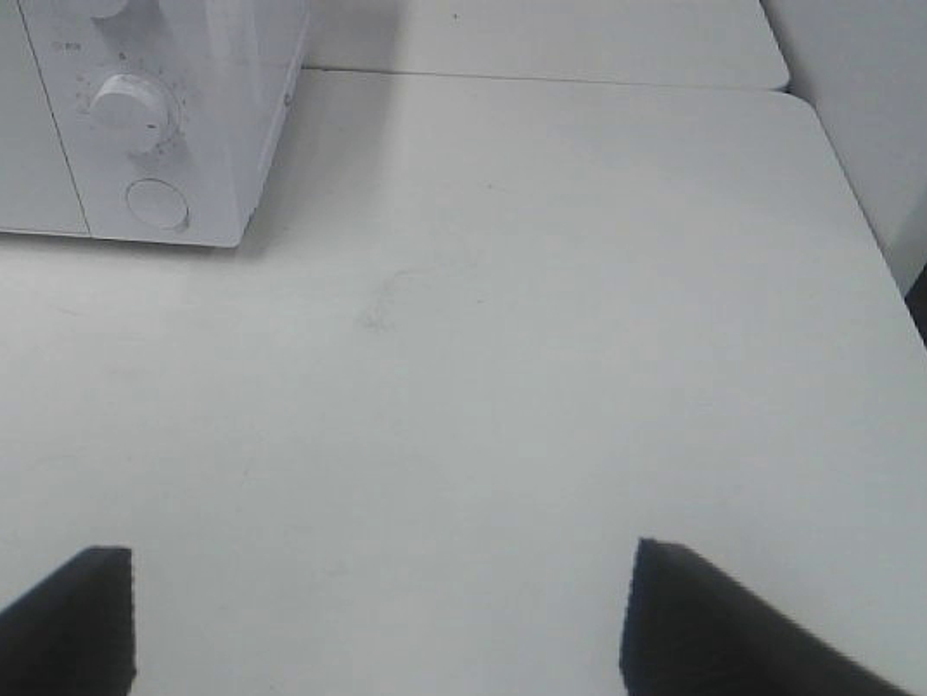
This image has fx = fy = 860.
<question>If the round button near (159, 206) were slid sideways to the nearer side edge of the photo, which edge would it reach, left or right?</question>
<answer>Left.</answer>
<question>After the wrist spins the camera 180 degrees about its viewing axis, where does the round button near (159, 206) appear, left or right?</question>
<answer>Right.</answer>
